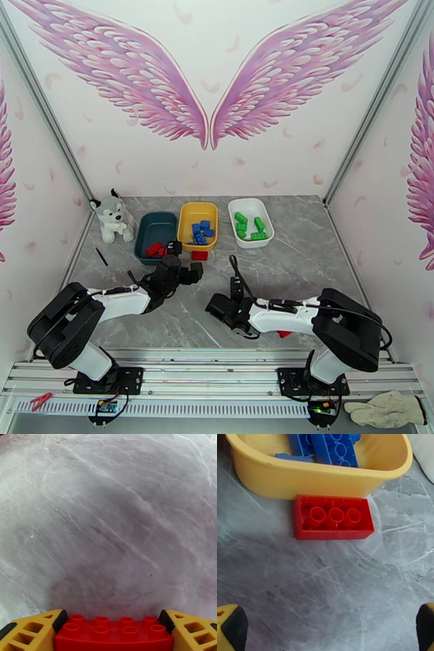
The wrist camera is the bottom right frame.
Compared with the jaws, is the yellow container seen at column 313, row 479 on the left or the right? left
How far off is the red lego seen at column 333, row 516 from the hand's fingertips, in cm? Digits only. 9.9
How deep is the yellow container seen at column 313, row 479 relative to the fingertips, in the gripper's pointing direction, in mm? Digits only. 86
